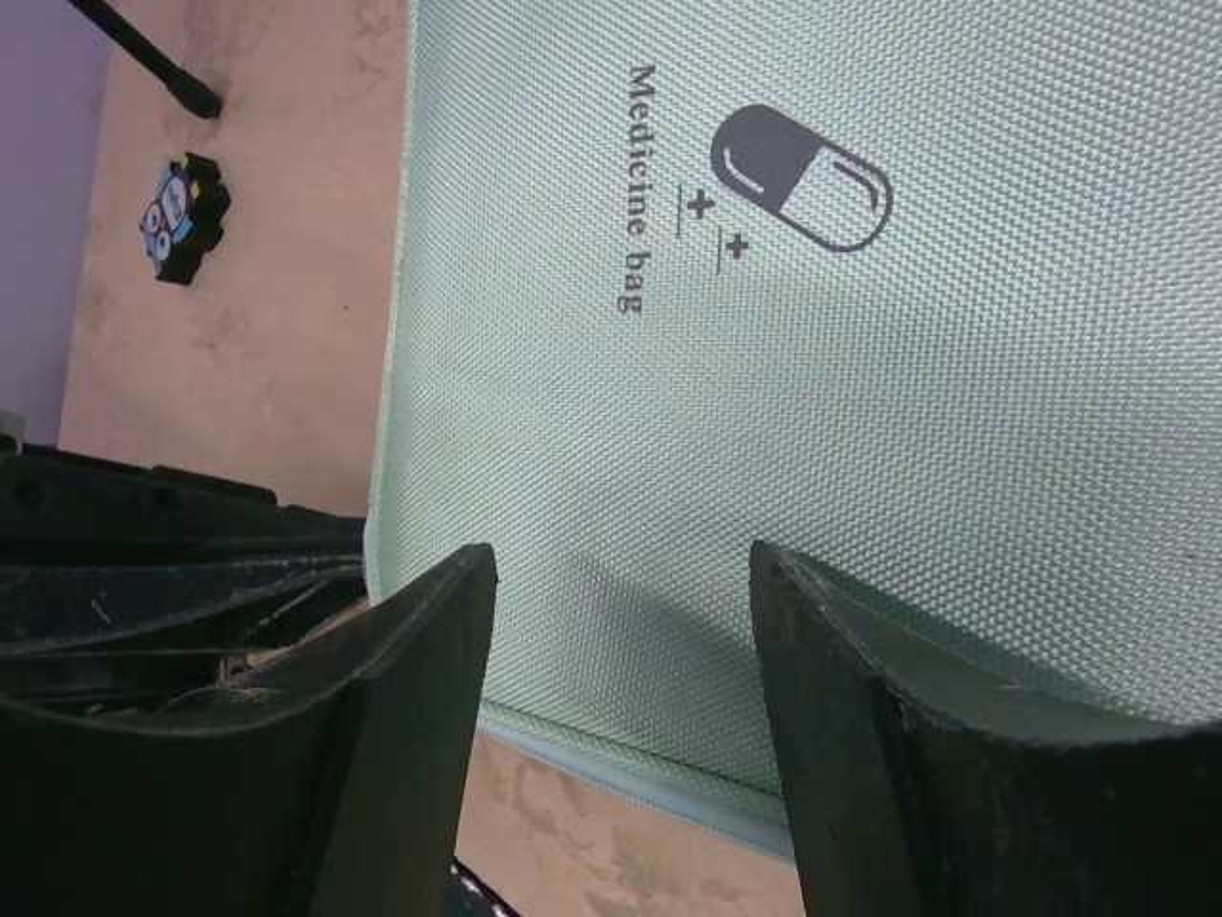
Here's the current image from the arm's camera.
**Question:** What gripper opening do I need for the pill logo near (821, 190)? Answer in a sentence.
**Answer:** To fit around the pill logo near (821, 190), the fingers should spread 0.7 inches.

